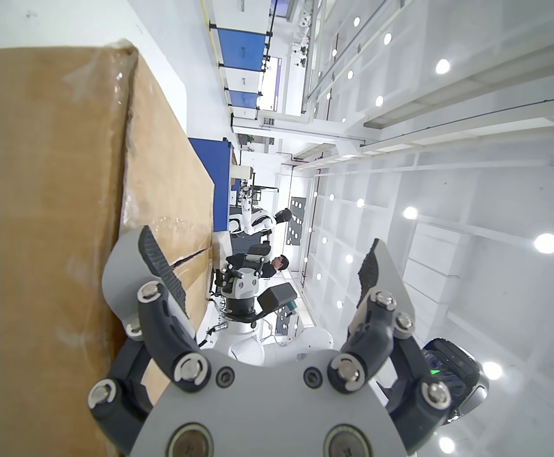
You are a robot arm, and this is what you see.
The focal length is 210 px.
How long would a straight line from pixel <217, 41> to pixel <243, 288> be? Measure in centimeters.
Straight line: 470 cm.
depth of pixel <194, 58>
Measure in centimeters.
About 271 cm from the camera.
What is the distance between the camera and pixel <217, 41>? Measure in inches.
It's roughly 135 in from the lens.
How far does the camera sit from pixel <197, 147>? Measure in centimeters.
Its depth is about 110 cm.
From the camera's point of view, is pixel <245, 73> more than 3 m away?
Yes
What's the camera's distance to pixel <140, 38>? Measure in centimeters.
Roughly 37 cm from the viewpoint.
